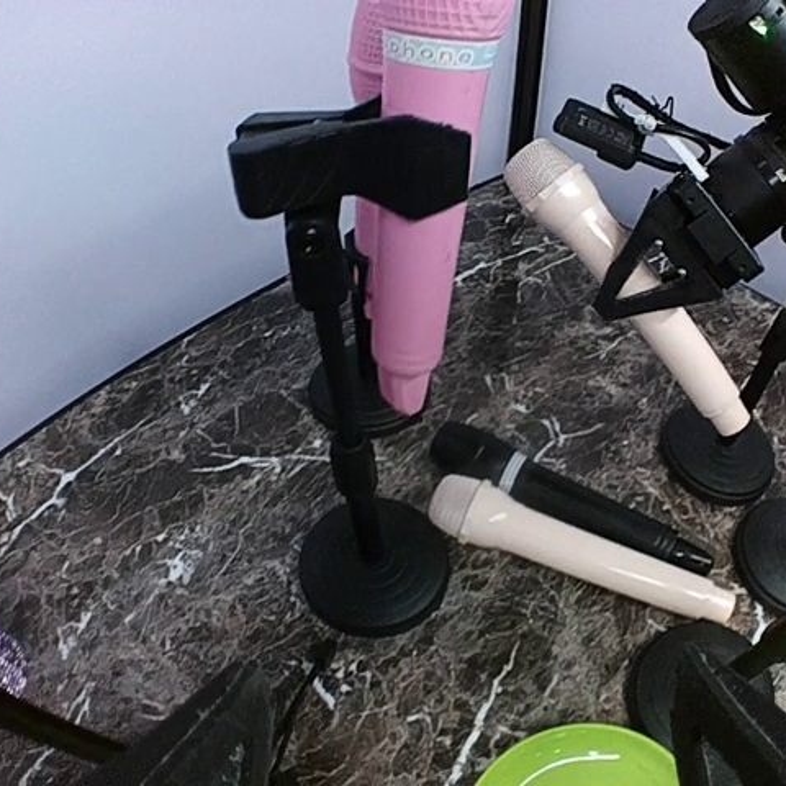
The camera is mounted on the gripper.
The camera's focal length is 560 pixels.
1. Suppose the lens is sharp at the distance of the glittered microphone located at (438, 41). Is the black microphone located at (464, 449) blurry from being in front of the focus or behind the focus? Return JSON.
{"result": "behind the focus"}
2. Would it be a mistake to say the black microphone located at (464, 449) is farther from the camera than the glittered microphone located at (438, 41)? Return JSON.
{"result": "no"}
